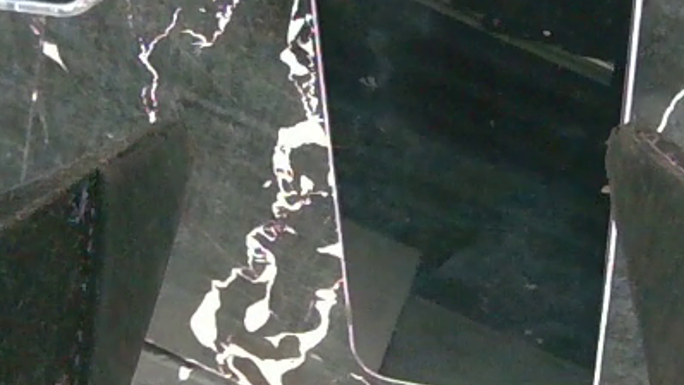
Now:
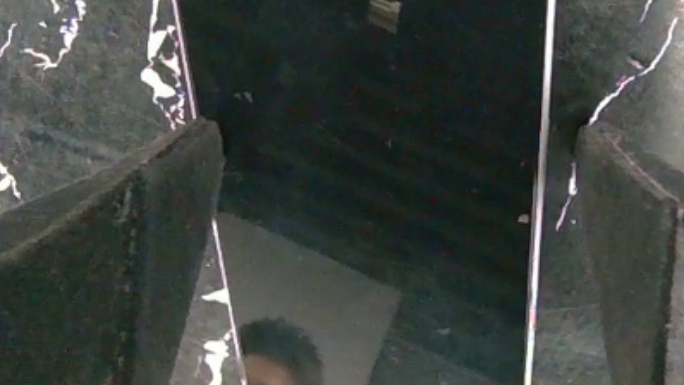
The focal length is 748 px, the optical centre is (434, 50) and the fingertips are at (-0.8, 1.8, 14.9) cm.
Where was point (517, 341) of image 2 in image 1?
[596, 298]
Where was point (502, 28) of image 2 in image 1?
[594, 28]
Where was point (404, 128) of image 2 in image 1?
[505, 110]
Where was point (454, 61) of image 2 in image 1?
[550, 54]
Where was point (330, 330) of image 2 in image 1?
[428, 283]
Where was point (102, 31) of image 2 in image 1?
[251, 17]
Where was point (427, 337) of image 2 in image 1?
[515, 291]
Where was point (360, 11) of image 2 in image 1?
[469, 9]
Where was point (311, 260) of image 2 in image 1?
[417, 221]
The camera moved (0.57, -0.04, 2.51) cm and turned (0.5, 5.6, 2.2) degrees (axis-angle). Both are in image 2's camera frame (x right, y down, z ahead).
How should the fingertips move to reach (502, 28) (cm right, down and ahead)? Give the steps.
Match in image 1: (594, 28)
Lens distortion: small, but there's too little parallax to triangulate reliably
Depth by eye ≈ 13.4 cm
Right of the camera = (x − centre x) × depth / focal length = (502 − 434) × 13.4 / 748 = 1.2 cm
Down from the camera = (y − centre y) × depth / focal length = (28 − 50) × 13.4 / 748 = -0.4 cm
From the fingertips = (right, down, depth) − fingertips = (1.2, -0.4, 13.4) − (-0.8, 1.8, 14.9) = (2.0, -2.2, -1.5) cm
Would closing now pinch that exact spot? no
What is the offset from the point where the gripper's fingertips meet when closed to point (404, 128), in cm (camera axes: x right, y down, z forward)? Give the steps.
Match in image 1: (505, 110)
Lens distortion: small
Without the rotation = (505, 110) rotated by (-0.5, -5.6, -2.2) degrees = (434, 115)
Disparity in x = 434 − 404 = 30 px
Pixels from centre = 434 − 434 = 0 px
Depth = (focal length × move right − pixels from centre × move ahead) / disparity = (748 × 0.57 − 0 × 2.51) / 30 = (426.36 − 0) / 30 = 426.36 / 30 = 14.2 cm
Right of the camera = (x − centre x) × depth / focal length = (404 − 434) × 14.2 / 748 = -0.6 cm
Down from the camera = (y − centre y) × depth / focal length = (128 − 50) × 14.2 / 748 = 1.5 cm
From the fingertips = (right, down, depth) − fingertips = (-0.6, 1.5, 14.2) − (-0.8, 1.8, 14.9) = (0.2, -0.3, -0.7) cm
Would closing now pinch that exact spot? yes
